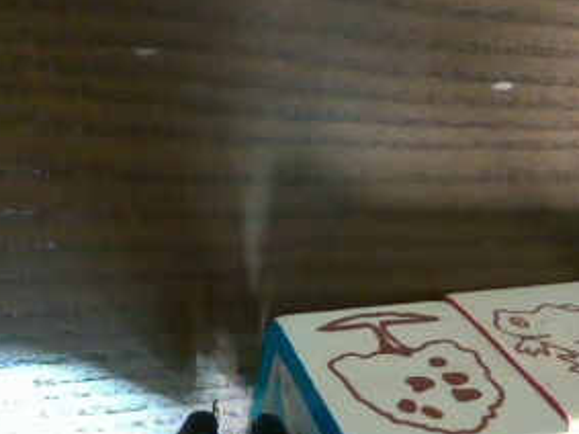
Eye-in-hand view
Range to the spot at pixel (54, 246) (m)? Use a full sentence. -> From the viewpoint of this photo, the spot at pixel (54, 246) is 0.081 m away.
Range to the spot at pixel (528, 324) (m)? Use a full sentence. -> From the viewpoint of this photo, the spot at pixel (528, 324) is 0.107 m away.
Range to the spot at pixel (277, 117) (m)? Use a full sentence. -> From the viewpoint of this photo, the spot at pixel (277, 117) is 0.085 m away.
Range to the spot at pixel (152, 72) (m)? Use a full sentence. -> From the viewpoint of this photo, the spot at pixel (152, 72) is 0.076 m away.
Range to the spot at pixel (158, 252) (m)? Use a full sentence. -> From the viewpoint of this photo, the spot at pixel (158, 252) is 0.087 m away.
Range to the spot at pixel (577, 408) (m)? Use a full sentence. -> From the viewpoint of this photo, the spot at pixel (577, 408) is 0.091 m away.
